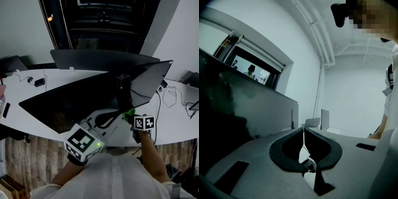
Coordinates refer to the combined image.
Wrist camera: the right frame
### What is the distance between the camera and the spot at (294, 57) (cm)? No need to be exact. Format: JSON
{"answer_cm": 74}

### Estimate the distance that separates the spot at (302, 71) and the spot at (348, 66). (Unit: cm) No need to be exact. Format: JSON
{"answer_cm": 183}

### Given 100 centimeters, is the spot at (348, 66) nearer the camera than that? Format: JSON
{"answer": false}

